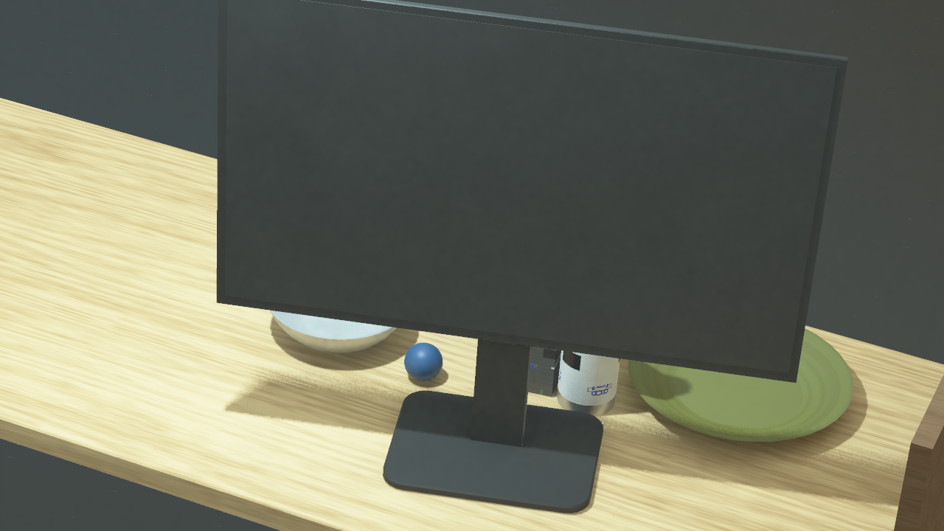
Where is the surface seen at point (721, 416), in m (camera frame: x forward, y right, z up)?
(2.803, 0.274, -0.165)

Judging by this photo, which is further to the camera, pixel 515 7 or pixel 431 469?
pixel 515 7

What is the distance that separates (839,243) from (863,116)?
0.455 metres

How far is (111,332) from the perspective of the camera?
2.873 m

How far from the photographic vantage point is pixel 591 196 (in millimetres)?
2533

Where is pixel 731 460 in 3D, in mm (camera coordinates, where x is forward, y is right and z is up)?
(2744, 278, -209)

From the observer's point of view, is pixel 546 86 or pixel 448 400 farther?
pixel 448 400

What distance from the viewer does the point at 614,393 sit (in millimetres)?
2801

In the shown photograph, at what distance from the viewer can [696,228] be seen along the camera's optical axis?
2.534 m

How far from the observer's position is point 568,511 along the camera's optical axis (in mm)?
2648

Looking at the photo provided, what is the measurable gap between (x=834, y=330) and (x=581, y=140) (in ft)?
5.631

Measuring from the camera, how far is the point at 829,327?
13.573 feet

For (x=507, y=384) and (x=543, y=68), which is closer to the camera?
(x=543, y=68)

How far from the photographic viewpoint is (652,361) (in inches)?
103.49

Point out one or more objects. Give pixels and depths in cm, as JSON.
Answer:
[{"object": "monitor", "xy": [520, 208], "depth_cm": 255.3}]

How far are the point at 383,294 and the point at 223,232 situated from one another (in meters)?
0.176

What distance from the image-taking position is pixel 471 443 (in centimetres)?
272.5
